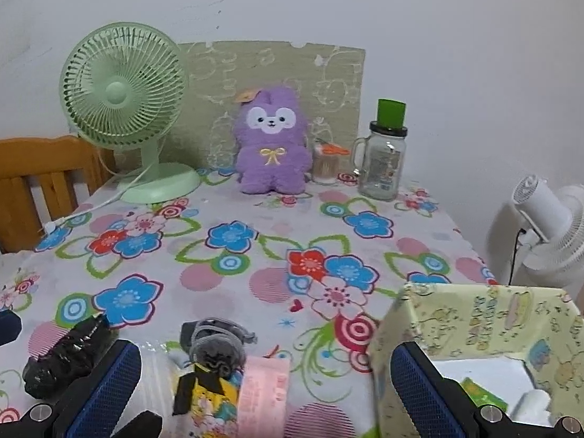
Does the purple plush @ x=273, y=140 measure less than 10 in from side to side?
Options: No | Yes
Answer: Yes
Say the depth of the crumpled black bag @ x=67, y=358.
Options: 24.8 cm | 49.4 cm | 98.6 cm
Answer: 24.8 cm
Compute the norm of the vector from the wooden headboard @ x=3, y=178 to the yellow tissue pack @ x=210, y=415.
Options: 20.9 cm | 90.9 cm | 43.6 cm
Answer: 90.9 cm
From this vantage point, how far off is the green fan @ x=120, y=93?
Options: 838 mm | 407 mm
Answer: 407 mm
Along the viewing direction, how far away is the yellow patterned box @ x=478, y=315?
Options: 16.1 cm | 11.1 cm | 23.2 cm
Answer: 23.2 cm
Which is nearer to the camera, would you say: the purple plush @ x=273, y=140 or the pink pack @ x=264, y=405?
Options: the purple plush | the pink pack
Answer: the pink pack
